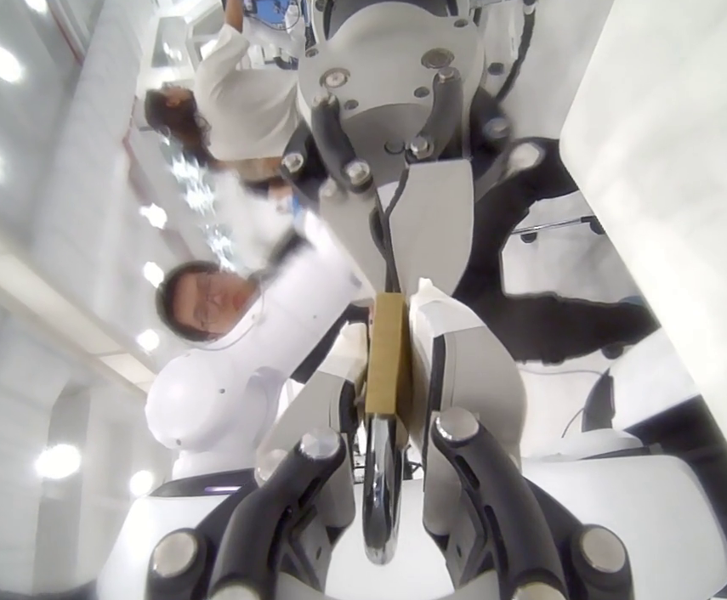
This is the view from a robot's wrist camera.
What's the range from the camera to the spot at pixel 63,242? The camera is 4.35m from the spot at pixel 63,242.
The spot at pixel 27,153 — depth? 4.23m, roughly.
So is the spot at pixel 102,88 further from the camera than 10m, would you say? No
Looking at this photo, what's the depth of the spot at pixel 417,30? Looks like 0.16m.
